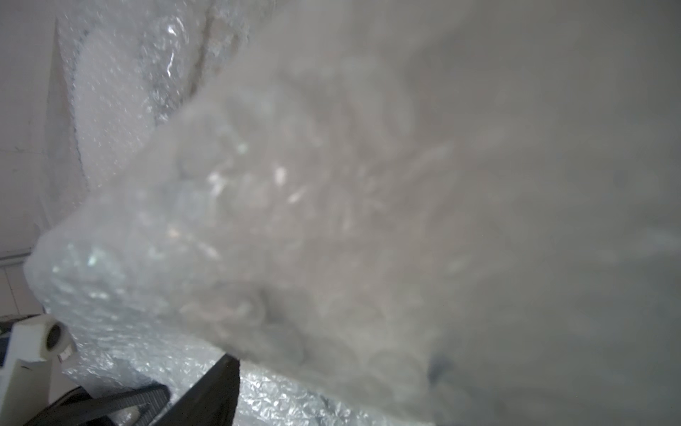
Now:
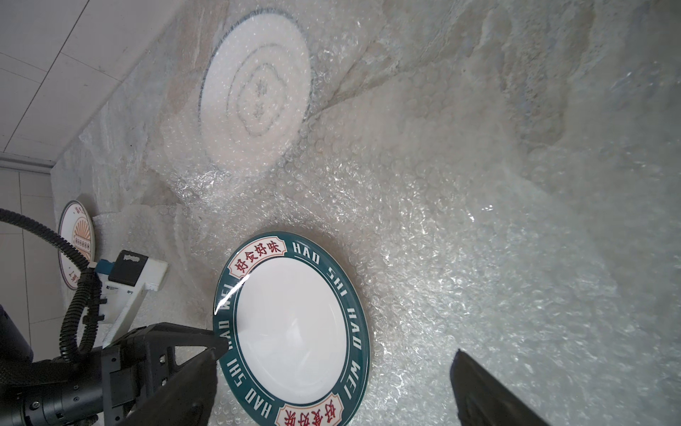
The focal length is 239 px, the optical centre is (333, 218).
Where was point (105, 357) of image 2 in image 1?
moved
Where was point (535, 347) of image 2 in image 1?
out of view
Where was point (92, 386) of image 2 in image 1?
moved
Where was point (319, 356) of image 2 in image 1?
out of view
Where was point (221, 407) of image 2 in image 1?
out of view
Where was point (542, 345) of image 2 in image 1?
out of view
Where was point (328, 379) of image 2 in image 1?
out of view
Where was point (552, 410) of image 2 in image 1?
out of view
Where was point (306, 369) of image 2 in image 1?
out of view
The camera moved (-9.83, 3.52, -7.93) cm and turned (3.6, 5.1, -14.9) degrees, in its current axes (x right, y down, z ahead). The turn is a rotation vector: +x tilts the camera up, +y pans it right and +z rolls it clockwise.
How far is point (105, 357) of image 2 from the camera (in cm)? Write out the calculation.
Match in image 1: it moved, so can't triangulate
Depth ≈ 21.4 cm
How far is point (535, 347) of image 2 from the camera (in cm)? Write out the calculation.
Match in image 1: out of view, so can't triangulate
Depth ≈ 16.9 cm
